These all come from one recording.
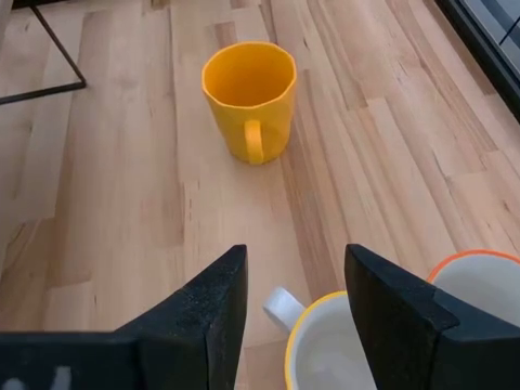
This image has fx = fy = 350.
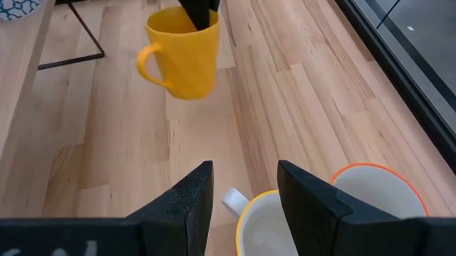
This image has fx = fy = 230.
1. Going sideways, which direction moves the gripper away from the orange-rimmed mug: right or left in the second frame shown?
left
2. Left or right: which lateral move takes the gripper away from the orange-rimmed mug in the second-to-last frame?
left
